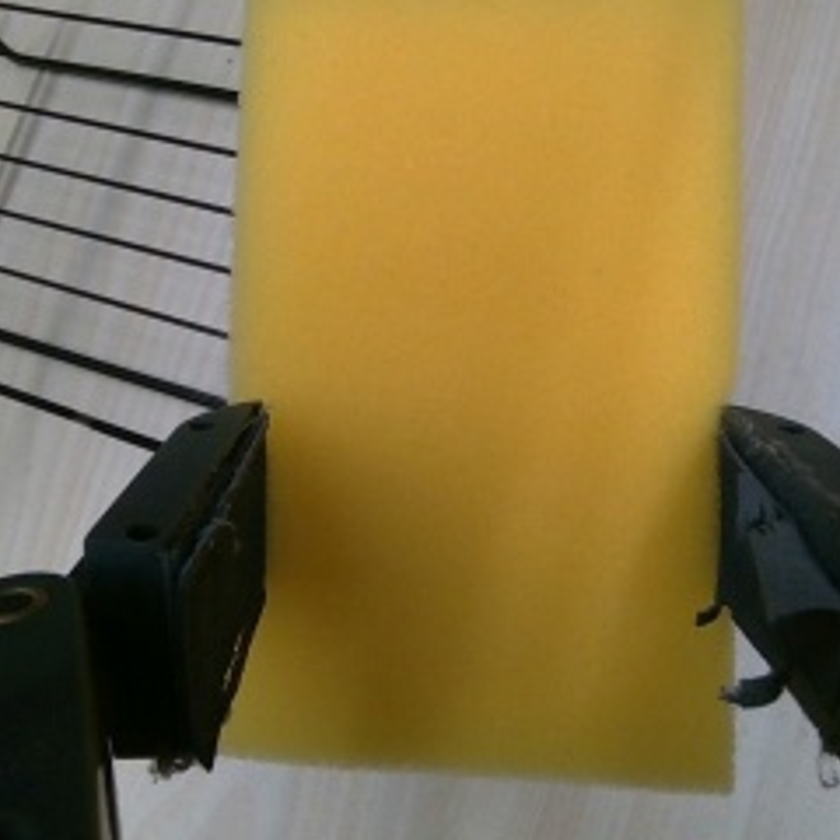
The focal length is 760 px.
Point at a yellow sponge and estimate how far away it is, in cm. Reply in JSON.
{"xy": [488, 211], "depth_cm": 9.8}
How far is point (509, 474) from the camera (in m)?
0.10
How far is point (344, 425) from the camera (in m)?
0.10
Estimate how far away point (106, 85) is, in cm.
28.3
